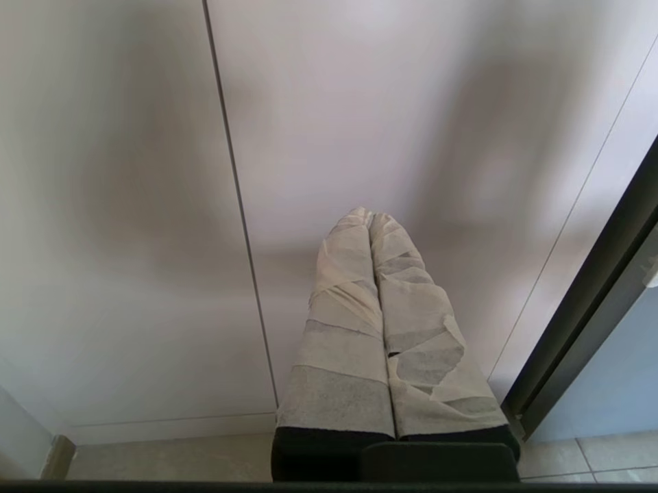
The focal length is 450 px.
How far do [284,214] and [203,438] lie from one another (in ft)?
2.539

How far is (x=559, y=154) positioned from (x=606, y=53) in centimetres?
12.7

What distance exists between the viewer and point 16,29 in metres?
0.413

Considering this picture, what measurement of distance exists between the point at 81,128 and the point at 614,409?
112.3cm

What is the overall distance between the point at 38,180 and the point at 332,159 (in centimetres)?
35.1

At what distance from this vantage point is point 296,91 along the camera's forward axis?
0.478m

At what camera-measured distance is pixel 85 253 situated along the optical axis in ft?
2.047

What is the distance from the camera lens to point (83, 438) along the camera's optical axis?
3.548 feet

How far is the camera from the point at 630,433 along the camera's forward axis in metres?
1.099

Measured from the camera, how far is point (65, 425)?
40.21 inches

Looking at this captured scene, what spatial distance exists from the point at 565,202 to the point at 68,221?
2.215ft

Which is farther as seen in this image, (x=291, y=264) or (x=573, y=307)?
(x=573, y=307)

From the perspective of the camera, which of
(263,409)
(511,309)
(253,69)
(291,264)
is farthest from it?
(263,409)

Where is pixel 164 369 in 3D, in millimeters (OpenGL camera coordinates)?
(-319, -238, -867)

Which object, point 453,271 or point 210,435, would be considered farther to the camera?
point 210,435

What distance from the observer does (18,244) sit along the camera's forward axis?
0.603 meters

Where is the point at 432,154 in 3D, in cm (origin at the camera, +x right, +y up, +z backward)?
(12.6, 11.3, -55.4)

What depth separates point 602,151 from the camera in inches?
22.65

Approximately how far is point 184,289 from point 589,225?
24.56 inches

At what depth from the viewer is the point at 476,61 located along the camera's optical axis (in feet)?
1.552

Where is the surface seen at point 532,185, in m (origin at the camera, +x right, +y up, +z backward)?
(0.273, 0.082, -0.605)

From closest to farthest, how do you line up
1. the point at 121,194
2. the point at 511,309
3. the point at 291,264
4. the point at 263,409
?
the point at 121,194
the point at 291,264
the point at 511,309
the point at 263,409

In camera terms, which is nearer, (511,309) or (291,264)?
(291,264)
